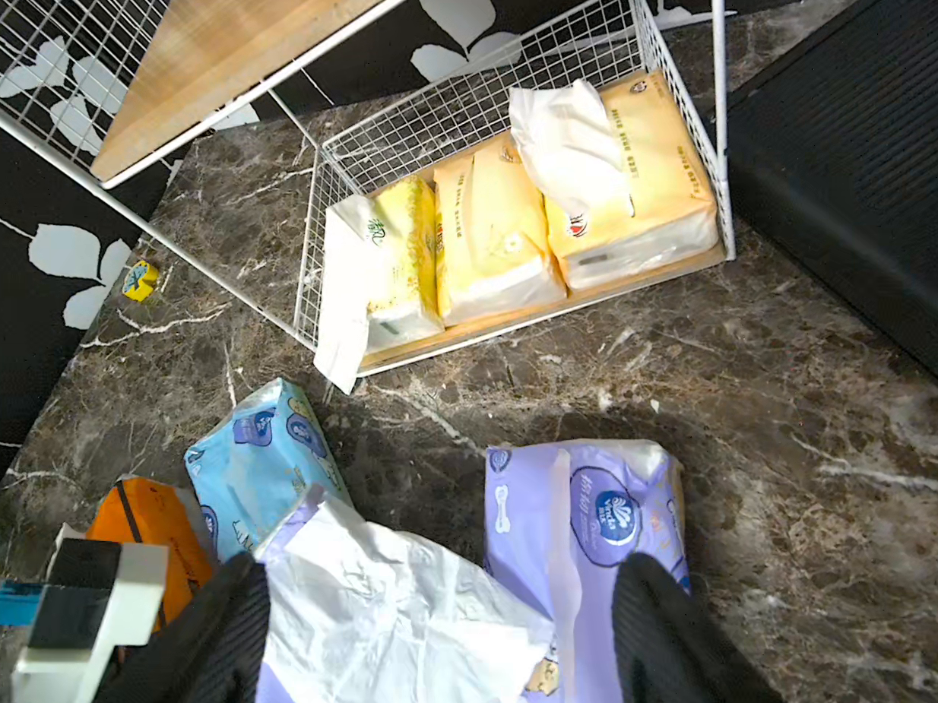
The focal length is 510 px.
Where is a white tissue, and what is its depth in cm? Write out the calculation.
Pixel: (564, 132)
Edge pixels: (523, 161), (611, 126)
Size in pixels = √((611 − 523)² + (161 − 126)²) = 95 px
Actual size ≈ 6.2 cm
Distance from the camera = focal length × actual size ÷ size in pixels = 510 × 6.2 ÷ 95 = 33.3 cm
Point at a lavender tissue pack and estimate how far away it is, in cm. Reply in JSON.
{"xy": [584, 503], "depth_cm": 25.0}
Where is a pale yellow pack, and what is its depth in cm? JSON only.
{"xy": [640, 234], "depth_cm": 31.2}
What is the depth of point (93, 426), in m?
0.598
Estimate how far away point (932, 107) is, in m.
0.260
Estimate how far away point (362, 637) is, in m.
0.226
